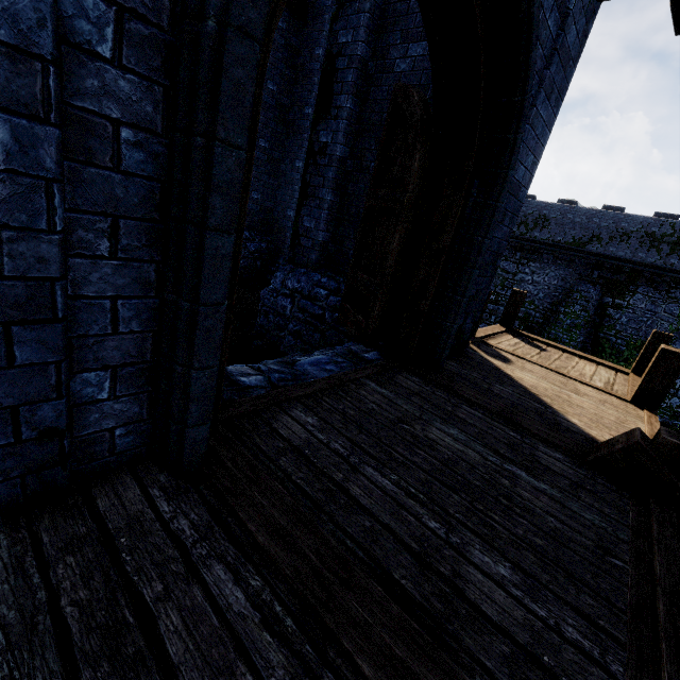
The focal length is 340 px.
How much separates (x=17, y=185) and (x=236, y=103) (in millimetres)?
852

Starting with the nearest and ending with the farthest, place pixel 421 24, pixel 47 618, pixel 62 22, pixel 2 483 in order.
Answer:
1. pixel 62 22
2. pixel 47 618
3. pixel 2 483
4. pixel 421 24

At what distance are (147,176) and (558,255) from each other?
27512 mm

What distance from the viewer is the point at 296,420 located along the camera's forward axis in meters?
2.83

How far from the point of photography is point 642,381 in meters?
5.25

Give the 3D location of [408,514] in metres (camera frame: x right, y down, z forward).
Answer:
(0.43, 1.10, 2.15)

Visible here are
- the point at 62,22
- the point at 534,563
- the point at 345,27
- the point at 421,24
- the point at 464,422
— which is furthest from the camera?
the point at 345,27

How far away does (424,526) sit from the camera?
2090 mm

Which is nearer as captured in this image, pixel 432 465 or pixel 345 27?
pixel 432 465

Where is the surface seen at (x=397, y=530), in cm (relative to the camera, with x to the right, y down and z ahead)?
(34, 113, 201)

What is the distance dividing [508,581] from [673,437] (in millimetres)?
2255

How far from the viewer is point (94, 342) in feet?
5.28

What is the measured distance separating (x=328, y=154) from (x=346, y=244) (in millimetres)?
1595

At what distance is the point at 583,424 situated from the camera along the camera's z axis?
414cm

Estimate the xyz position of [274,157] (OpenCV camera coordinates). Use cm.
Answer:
(-214, -597, 1115)

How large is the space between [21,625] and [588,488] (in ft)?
12.1

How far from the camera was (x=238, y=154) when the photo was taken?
1489mm

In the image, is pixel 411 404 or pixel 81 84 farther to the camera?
pixel 411 404

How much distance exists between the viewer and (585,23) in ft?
13.6

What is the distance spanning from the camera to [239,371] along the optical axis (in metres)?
3.33

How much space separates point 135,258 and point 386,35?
20.2ft

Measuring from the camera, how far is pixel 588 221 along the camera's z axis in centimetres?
2200

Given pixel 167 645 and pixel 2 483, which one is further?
pixel 2 483
